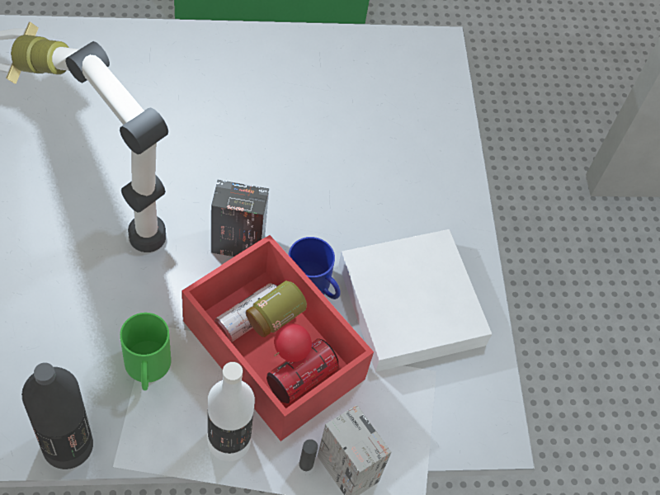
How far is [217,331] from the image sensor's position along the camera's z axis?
1.841 meters

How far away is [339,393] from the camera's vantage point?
1904mm

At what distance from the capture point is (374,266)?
2.020m

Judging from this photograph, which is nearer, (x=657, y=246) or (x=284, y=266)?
(x=284, y=266)

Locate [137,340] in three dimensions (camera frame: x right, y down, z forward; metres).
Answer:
(-0.354, 0.171, 1.929)

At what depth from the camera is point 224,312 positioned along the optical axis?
1992 millimetres

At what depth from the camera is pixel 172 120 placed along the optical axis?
221.7cm

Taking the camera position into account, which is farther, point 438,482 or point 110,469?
point 438,482

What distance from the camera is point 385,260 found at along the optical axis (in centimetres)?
203.0

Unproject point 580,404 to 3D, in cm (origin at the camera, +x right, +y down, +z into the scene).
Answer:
(70.3, 44.1, 294.7)

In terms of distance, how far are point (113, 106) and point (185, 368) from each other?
0.492 m

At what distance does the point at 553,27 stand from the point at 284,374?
7.378 ft

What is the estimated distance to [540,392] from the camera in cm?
295.4

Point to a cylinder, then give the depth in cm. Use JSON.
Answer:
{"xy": [308, 454], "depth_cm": 178.1}

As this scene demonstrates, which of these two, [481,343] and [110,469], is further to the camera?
[481,343]

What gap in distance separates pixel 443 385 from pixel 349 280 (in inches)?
10.50

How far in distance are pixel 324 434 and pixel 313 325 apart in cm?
28.3

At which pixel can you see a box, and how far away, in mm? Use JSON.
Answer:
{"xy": [353, 452], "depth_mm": 1715}

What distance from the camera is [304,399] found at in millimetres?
1791
